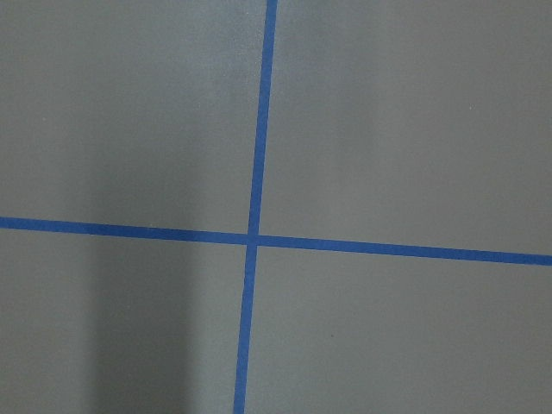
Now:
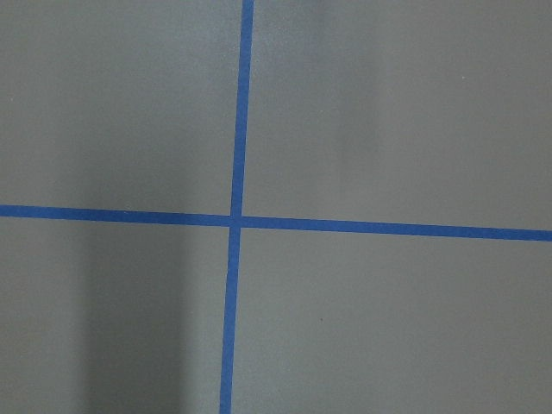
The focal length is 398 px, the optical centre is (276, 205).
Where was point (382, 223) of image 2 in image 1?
[391, 245]
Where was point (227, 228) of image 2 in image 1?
[244, 247]
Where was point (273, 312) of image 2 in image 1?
[286, 328]
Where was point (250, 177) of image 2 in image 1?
[267, 198]
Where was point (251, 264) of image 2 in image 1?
[266, 281]
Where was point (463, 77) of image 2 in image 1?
[469, 108]
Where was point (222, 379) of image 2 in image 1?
[236, 392]
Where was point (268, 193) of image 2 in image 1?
[284, 214]
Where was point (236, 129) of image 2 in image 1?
[255, 152]
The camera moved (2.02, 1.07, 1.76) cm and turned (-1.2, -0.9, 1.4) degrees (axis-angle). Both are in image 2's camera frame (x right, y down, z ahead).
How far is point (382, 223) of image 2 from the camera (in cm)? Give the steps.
Same point in image 1: (391, 245)
Lens distortion: small
Without the rotation = (391, 245) rotated by (1.2, 0.9, -1.4) degrees = (398, 234)
Parallax in x = 398 − 382 = 16 px
Pixels from centre = 398 − 276 = 122 px
Depth = (focal length × move right − pixels from centre × move ahead) / parallax = (398 × 2.02 − 122 × 1.76) / 16 = (803.96 − 214.72) / 16 = 589.24 / 16 = 36.8 cm
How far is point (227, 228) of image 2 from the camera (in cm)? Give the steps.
Same point in image 1: (244, 247)
Lens distortion: small
Without the rotation = (244, 247) rotated by (1.2, 0.9, -1.4) degrees = (251, 239)
Parallax in x = 251 − 227 = 24 px
Pixels from centre = 251 − 276 = -25 px
Depth = (focal length × move right − pixels from centre × move ahead) / parallax = (398 × 2.02 − (-25) × 1.76) / 24 = (803.96 − (-44)) / 24 = 847.96 / 24 = 35.3 cm
